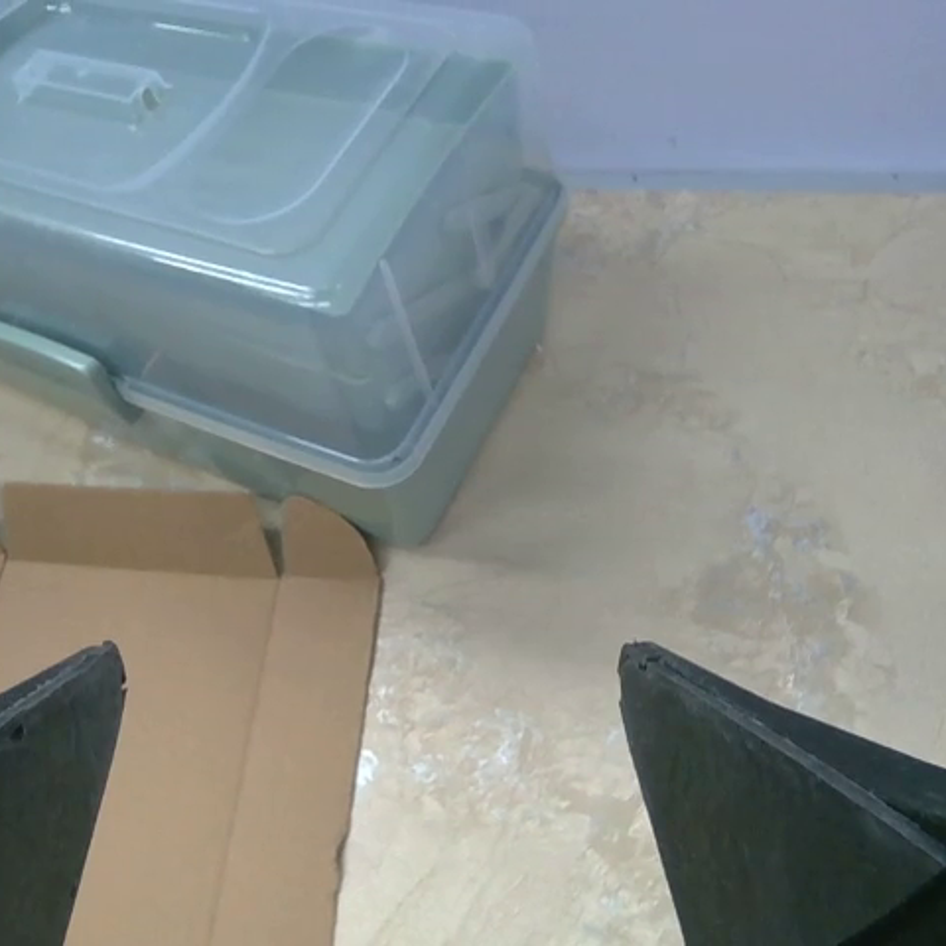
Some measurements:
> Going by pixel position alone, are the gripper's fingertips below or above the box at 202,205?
below
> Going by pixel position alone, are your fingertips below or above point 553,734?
above
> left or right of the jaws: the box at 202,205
left
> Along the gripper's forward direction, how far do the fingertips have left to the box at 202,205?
approximately 24.5 centimetres
